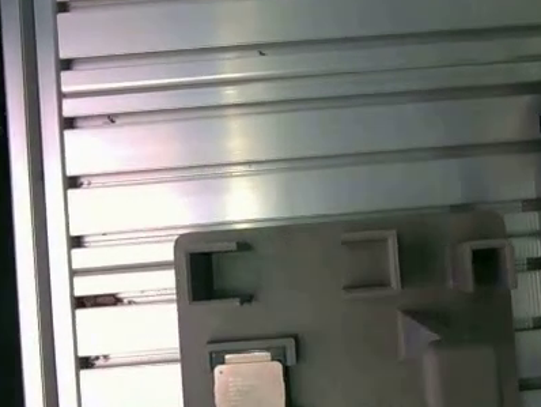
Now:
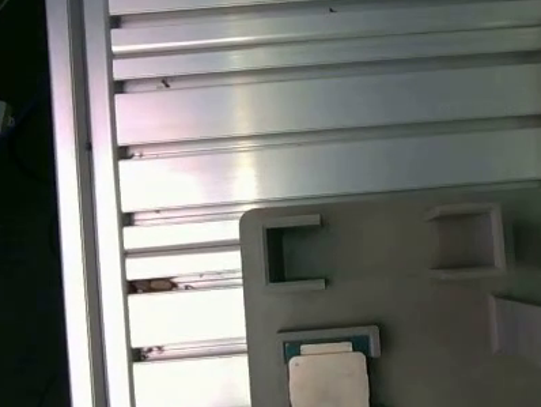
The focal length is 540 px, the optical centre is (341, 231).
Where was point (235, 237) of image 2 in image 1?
[171, 258]
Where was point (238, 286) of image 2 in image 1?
[173, 302]
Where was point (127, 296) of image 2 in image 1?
[75, 310]
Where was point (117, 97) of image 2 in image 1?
[66, 132]
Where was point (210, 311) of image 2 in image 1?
[150, 323]
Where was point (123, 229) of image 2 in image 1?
[71, 251]
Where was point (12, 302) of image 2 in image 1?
[0, 306]
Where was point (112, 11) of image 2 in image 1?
[62, 55]
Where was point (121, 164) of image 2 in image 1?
[70, 192]
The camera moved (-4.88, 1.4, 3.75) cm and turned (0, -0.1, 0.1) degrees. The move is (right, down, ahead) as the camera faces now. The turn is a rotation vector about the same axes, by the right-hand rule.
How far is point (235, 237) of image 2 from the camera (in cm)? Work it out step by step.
Same point in image 1: (171, 258)
Lens distortion: small
Without the rotation = (171, 258) rotated by (0, 0.1, -0.1) degrees = (172, 258)
Parallax in x = 172 - 235 = -63 px
Pixels from centre = 172 - 341 = -169 px
Depth = (focal length * move right - pixels from centre * move ahead) / parallax = (540 * (-4.88) - (-169) * 3.75) / (-63) = (-2635.2 - (-633.75)) / (-63) = -2001.45 / (-63) = 31.8 cm
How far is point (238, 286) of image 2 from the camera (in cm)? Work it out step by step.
Same point in image 1: (173, 302)
Lens distortion: small
Without the rotation = (173, 302) rotated by (0, 0.1, -0.1) degrees = (174, 302)
Parallax in x = 174 - 238 = -64 px
Pixels from centre = 174 - 341 = -167 px
Depth = (focal length * move right - pixels from centre * move ahead) / parallax = (540 * (-4.88) - (-167) * 3.75) / (-64) = (-2635.2 - (-626.25)) / (-64) = -2008.95 / (-64) = 31.4 cm
